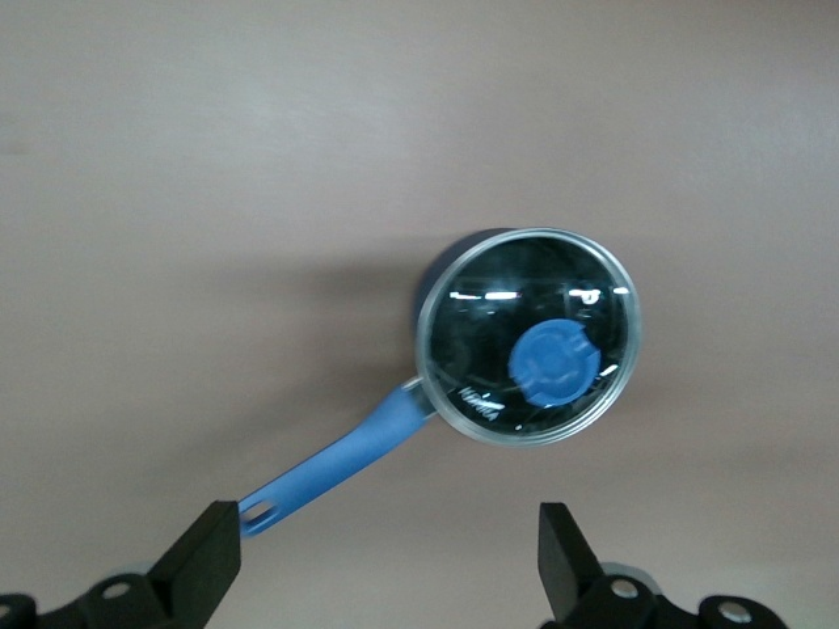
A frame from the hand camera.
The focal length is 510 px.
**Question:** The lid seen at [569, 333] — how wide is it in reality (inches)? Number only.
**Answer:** 6.7

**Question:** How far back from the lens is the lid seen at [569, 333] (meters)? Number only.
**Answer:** 0.331

